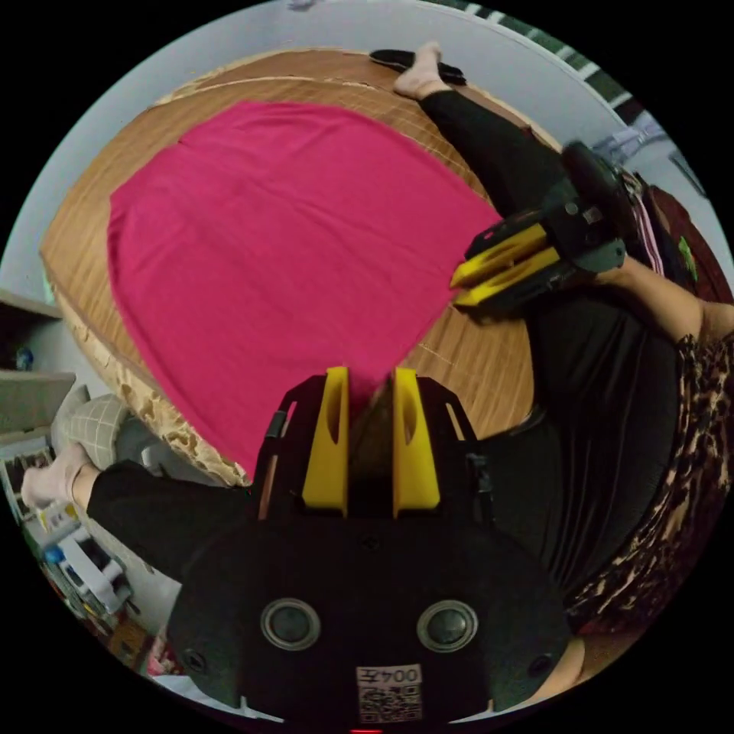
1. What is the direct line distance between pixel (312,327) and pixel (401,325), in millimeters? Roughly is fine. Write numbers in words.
One hundred fifty millimetres
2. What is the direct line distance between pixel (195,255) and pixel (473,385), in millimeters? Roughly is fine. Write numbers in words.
Five hundred ninety-nine millimetres
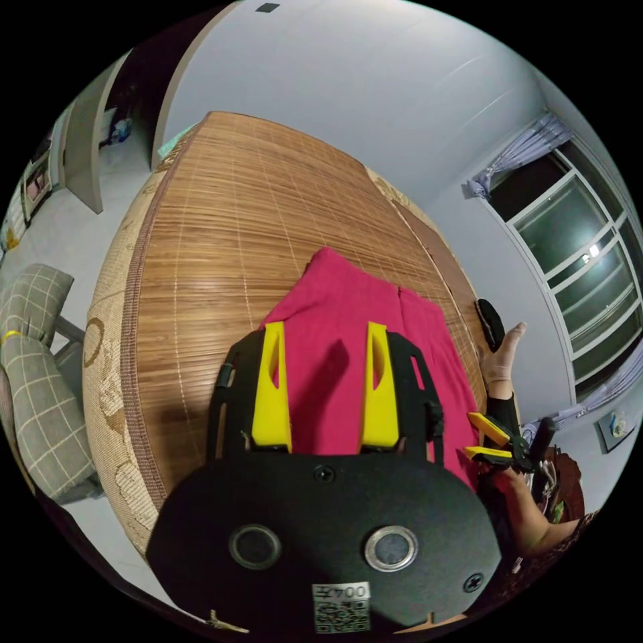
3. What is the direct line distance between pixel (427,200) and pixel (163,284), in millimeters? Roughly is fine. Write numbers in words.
Four thousand one hundred forty-six millimetres
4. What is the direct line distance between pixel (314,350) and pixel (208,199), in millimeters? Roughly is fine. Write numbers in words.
Three hundred seventy-eight millimetres
